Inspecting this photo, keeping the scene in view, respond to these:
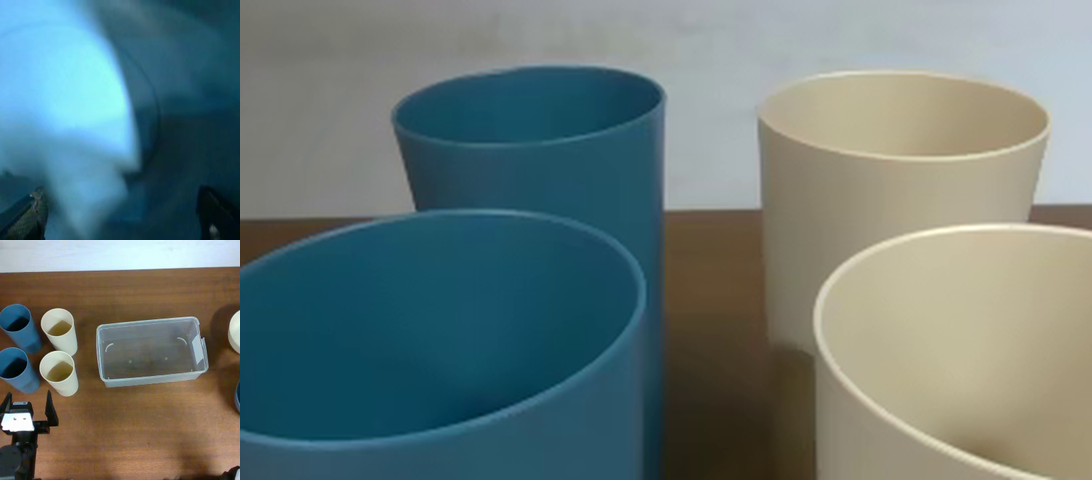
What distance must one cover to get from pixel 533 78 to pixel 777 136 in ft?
0.369

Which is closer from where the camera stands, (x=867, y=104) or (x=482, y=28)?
(x=867, y=104)

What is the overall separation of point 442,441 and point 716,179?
0.505 m

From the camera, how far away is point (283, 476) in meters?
0.131

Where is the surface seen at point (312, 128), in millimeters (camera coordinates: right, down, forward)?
(-247, -77, 629)

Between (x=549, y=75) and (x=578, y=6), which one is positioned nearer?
(x=549, y=75)

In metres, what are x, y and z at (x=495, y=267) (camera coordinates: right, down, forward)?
(-0.039, 0.007, 0.202)

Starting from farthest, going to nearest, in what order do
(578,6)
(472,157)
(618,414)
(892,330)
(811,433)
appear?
(578,6) > (811,433) > (472,157) > (892,330) > (618,414)

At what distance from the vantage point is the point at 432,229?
0.200 metres

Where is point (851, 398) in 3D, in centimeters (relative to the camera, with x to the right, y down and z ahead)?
(3.0, 2.5, 13.4)

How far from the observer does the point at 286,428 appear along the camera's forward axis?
0.188 metres

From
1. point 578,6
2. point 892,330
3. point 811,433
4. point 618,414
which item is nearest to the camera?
point 618,414

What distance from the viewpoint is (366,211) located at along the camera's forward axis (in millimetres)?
654

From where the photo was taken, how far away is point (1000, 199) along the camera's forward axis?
0.233m

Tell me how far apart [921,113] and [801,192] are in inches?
3.14

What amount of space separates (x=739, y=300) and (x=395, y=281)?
32.5cm

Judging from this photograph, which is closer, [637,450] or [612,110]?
[637,450]

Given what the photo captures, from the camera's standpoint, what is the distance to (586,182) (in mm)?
258

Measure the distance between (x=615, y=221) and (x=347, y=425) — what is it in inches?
3.98

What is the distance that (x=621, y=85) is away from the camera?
317 millimetres

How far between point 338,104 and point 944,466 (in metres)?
0.581

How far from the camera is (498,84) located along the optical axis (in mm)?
325

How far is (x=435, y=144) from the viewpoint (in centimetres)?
25.9
